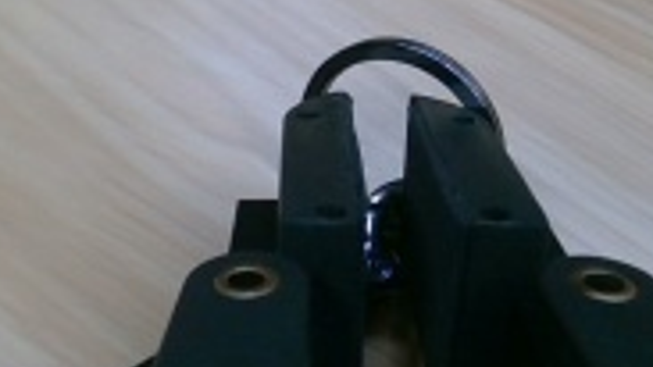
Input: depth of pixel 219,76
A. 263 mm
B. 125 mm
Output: B. 125 mm
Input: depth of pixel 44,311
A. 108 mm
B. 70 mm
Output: A. 108 mm
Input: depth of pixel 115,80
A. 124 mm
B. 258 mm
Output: A. 124 mm
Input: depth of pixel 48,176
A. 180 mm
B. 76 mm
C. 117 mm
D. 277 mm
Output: C. 117 mm
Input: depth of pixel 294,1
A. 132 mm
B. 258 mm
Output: A. 132 mm
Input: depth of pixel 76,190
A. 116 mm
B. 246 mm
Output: A. 116 mm
